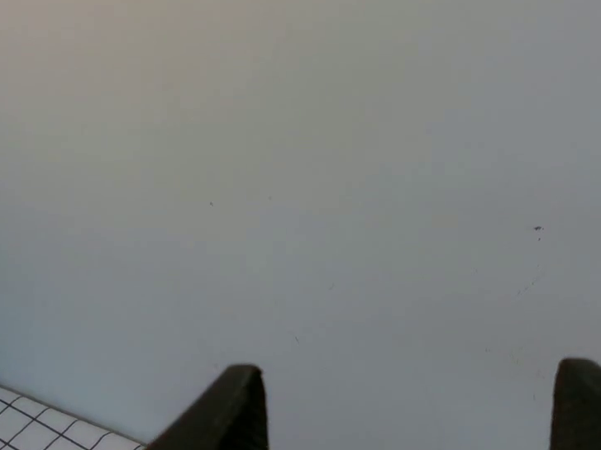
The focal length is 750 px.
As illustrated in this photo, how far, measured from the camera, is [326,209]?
527mm

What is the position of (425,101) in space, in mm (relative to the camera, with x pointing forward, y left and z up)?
(434, -73, 72)

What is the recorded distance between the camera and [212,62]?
512 millimetres

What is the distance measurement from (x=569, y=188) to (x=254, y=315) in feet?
1.055

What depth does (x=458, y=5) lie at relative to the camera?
39.1 centimetres

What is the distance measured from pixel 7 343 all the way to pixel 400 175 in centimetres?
67.3

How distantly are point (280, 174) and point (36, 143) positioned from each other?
261 mm

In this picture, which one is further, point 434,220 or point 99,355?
point 99,355

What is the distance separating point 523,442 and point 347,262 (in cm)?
18.9

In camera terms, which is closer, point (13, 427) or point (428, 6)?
point (428, 6)

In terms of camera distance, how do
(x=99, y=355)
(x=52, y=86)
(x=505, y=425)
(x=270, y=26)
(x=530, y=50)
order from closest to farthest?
(x=530, y=50) < (x=270, y=26) < (x=505, y=425) < (x=52, y=86) < (x=99, y=355)

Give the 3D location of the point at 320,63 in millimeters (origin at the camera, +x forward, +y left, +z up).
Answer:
(462, -12, 99)

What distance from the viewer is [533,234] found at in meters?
0.439

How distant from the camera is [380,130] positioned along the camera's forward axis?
0.462 metres

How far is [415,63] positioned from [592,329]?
198 millimetres

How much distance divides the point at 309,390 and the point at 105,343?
10.74 inches

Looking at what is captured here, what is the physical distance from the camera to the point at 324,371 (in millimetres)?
637

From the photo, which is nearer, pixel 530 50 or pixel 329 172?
pixel 530 50

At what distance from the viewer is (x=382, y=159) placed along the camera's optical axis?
0.475 metres

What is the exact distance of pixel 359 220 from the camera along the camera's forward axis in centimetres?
51.5

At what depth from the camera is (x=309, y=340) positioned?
0.626 m

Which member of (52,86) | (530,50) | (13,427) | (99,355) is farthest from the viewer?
(13,427)

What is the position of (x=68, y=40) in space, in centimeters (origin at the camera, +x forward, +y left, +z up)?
(58.3, 17.2, 13.8)
